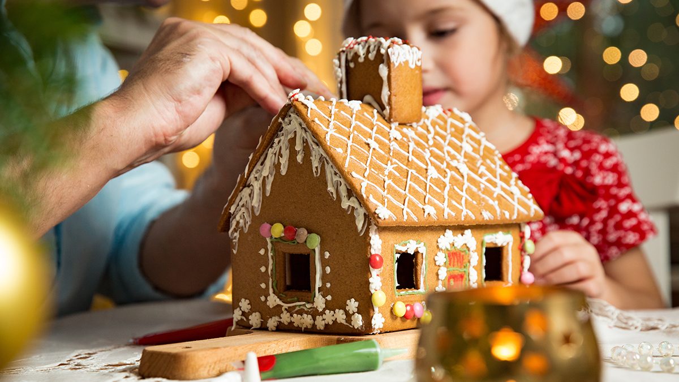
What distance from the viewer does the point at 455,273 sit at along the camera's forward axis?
817mm

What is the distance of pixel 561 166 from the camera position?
151 centimetres

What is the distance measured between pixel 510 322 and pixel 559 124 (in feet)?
4.63

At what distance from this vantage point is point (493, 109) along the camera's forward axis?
1540mm

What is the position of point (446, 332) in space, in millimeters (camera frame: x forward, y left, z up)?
(387, -66, -87)

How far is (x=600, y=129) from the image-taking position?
3799 millimetres

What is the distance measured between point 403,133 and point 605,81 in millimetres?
3393

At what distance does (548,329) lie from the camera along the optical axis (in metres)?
0.37

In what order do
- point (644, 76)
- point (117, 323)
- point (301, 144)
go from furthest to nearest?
point (644, 76)
point (117, 323)
point (301, 144)

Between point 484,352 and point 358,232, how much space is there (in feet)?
1.21

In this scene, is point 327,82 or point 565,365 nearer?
point 565,365

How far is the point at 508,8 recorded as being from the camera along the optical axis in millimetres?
1396

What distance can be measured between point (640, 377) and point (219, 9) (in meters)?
2.51

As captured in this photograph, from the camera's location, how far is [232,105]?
99 cm

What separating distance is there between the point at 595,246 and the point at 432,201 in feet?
2.74

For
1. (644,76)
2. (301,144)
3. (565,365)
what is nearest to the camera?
(565,365)

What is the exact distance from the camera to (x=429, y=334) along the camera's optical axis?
0.40 meters

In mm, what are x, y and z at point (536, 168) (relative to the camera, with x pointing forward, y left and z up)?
(1502, -470, 53)

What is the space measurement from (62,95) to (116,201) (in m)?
1.19

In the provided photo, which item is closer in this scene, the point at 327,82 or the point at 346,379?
the point at 346,379

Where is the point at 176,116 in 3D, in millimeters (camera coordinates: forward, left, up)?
(813, 210, 96)

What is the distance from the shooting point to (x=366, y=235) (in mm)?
726

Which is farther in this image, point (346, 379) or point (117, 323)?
point (117, 323)
